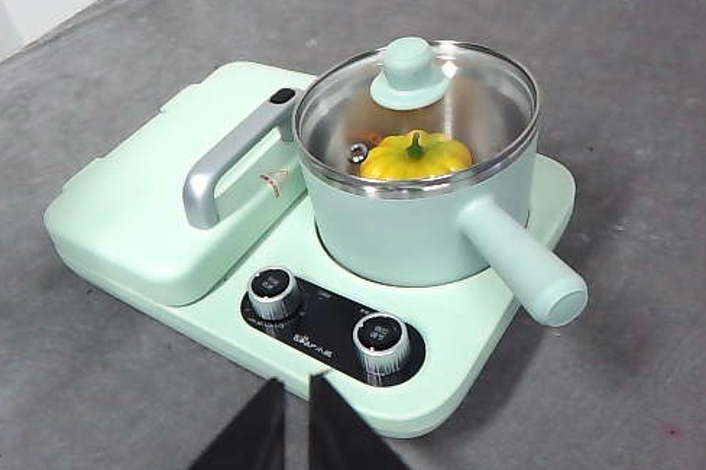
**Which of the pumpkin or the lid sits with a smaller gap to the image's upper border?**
the lid

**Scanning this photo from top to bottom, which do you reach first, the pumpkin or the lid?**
the lid

